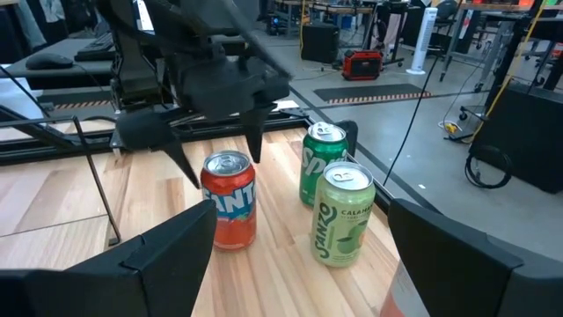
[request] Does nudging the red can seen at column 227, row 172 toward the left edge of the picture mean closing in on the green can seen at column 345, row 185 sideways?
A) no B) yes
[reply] A
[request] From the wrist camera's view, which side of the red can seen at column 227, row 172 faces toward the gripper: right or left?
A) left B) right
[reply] B
